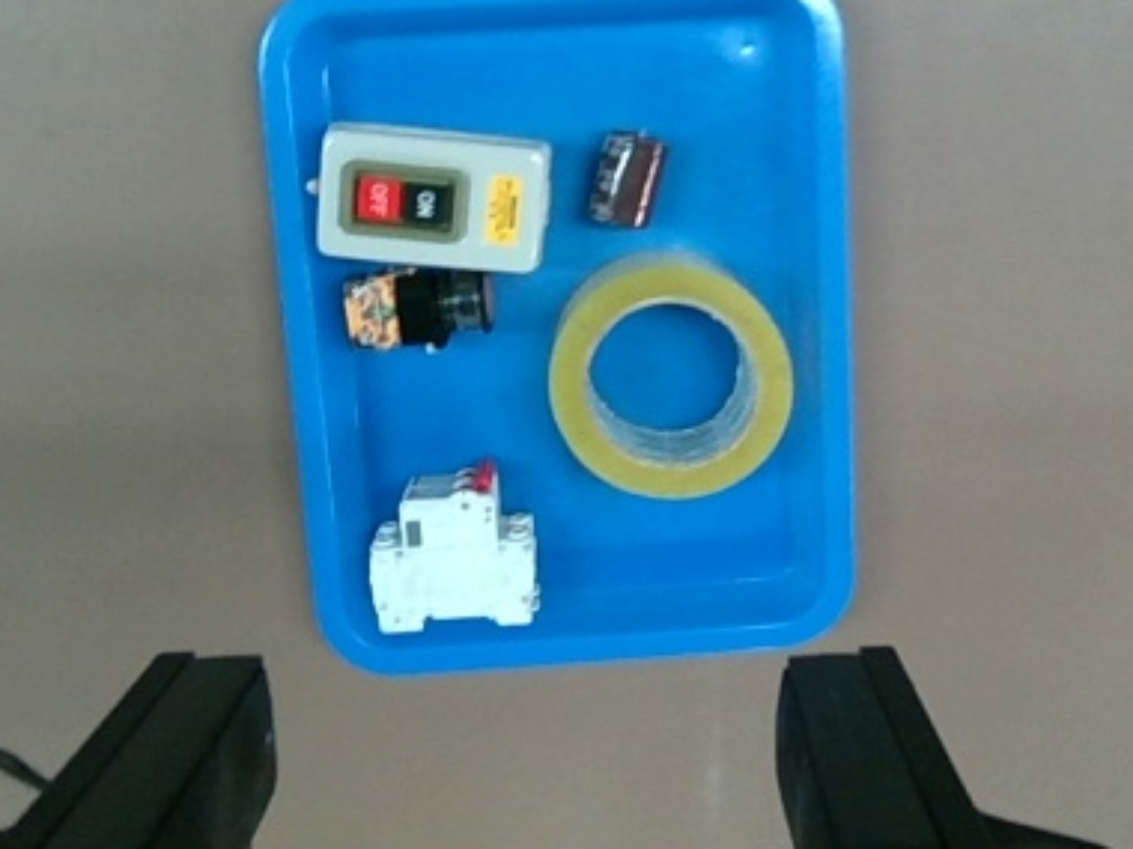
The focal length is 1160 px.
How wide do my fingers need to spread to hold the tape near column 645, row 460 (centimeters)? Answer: 11.0
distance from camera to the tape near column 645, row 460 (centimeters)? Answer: 53.9
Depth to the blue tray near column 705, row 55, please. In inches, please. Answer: 21.7
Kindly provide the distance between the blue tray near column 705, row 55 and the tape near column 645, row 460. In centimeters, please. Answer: 19.4
